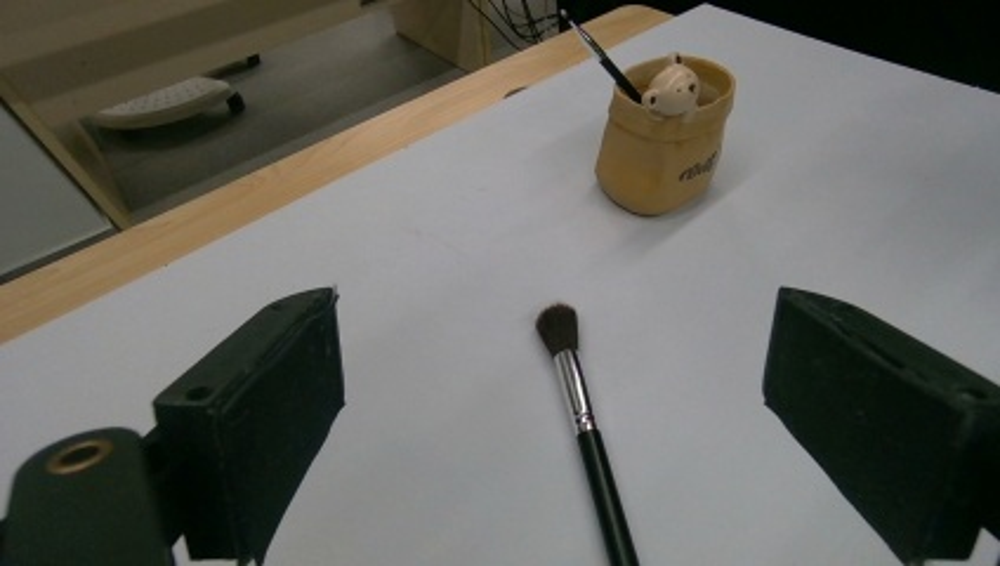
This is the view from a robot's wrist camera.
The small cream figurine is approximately 2.6 cm in width.
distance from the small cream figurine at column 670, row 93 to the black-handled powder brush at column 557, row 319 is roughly 13.9 cm
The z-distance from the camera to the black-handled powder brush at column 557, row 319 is 28.3 cm.
